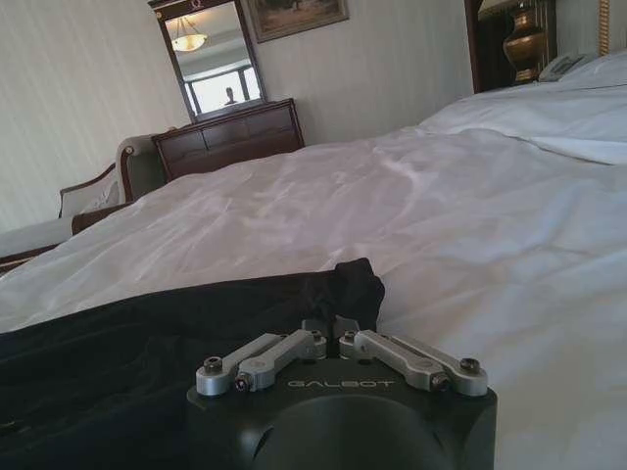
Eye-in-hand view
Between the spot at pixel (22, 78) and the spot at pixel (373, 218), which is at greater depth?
The spot at pixel (22, 78).
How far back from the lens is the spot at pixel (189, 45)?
3.18 metres.
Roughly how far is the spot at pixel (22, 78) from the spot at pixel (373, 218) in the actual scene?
3.92 metres.
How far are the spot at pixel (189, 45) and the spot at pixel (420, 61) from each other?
1.95 metres.
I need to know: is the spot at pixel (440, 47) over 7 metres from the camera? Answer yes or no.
No.
